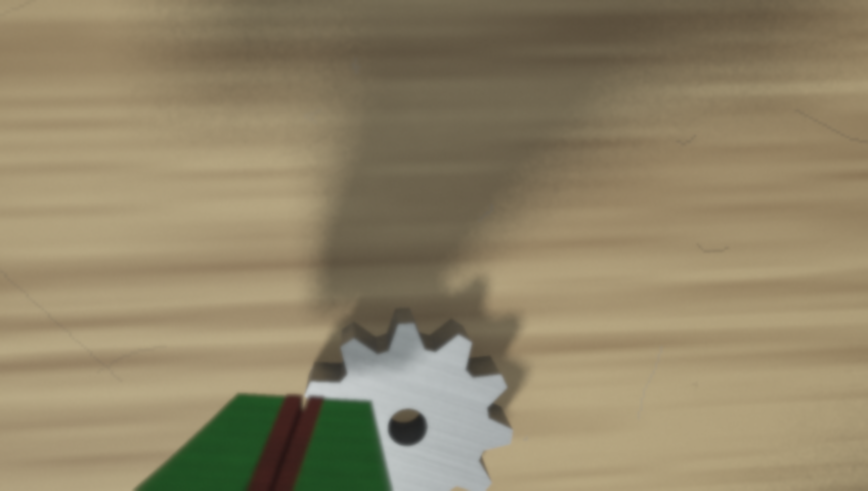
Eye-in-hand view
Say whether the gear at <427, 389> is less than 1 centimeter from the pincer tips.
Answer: nope
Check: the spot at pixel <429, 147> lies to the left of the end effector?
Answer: nope
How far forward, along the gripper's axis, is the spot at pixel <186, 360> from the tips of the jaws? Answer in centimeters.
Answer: roughly 2.0 centimeters
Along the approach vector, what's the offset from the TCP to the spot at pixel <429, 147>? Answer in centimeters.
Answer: roughly 2.9 centimeters
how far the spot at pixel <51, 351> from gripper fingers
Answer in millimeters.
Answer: roughly 48 millimeters
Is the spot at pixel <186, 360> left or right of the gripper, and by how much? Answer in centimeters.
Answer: 2.3 centimeters to the left
